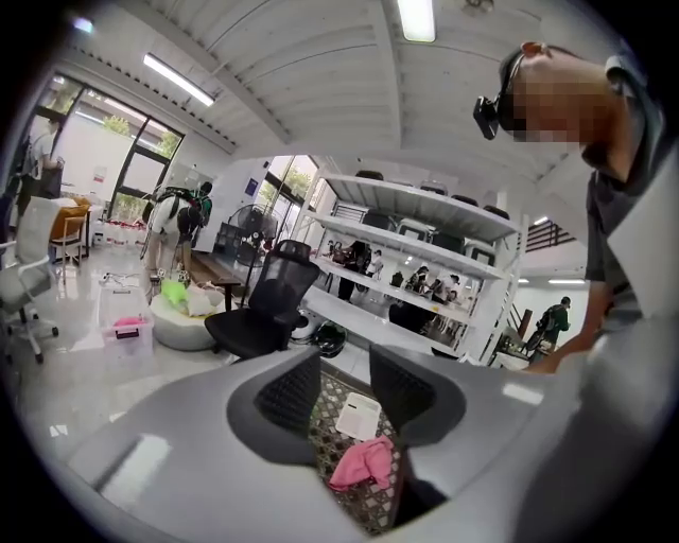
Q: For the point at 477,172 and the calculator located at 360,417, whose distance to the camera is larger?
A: the point at 477,172
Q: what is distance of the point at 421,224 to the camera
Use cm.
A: 135 cm
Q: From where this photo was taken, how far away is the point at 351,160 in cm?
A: 544 cm
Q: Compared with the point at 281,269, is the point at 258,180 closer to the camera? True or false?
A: false
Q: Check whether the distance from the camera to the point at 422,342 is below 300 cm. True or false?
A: true
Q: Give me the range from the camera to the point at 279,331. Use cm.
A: 103 cm
